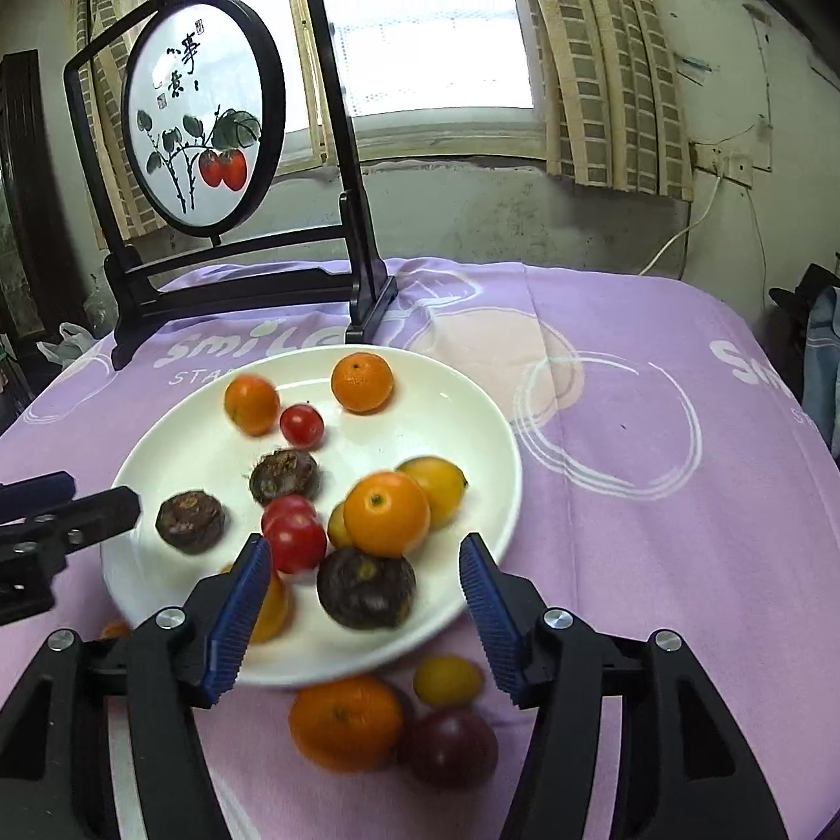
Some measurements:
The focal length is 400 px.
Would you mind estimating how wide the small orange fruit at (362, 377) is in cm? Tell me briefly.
Probably around 4 cm.
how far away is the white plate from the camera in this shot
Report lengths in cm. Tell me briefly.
It's about 27 cm away.
